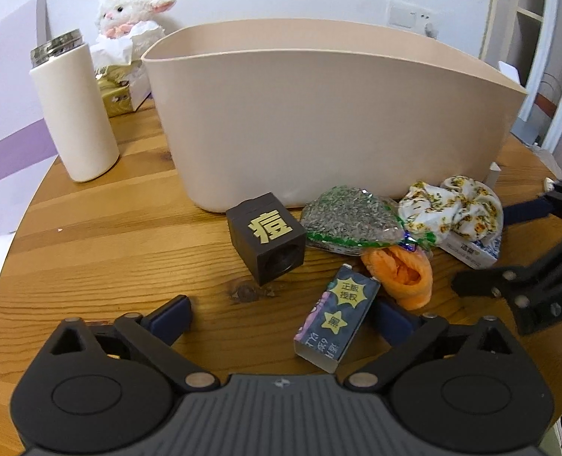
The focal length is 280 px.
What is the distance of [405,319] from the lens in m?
0.100

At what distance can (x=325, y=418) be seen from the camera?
4.7 cm

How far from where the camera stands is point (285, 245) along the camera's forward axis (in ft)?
0.475

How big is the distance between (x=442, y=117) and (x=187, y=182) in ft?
0.556

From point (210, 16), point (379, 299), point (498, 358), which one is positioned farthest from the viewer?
point (210, 16)

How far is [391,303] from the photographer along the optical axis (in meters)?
0.121

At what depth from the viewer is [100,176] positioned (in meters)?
0.238

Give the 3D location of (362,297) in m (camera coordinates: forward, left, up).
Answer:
(0.130, -0.040, -0.034)

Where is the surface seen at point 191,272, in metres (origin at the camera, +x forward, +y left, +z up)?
(0.166, 0.056, -0.028)

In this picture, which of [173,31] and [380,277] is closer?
[380,277]

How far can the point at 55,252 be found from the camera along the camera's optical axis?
0.172m

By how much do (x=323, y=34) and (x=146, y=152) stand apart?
0.238m

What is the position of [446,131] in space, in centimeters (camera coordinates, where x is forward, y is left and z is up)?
(15.4, -11.0, 6.5)

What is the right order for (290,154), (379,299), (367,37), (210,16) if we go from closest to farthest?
(379,299) < (290,154) < (367,37) < (210,16)

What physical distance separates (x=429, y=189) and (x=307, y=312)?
0.385ft

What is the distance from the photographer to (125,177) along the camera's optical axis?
0.769ft

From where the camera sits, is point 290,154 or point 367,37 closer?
point 290,154

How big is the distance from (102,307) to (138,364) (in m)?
0.116

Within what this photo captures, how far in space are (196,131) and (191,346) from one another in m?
0.114

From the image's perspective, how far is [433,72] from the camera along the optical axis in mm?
120

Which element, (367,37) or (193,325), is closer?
(193,325)

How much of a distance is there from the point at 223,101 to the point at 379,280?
4.71 inches

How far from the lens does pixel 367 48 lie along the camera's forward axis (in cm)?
27.7
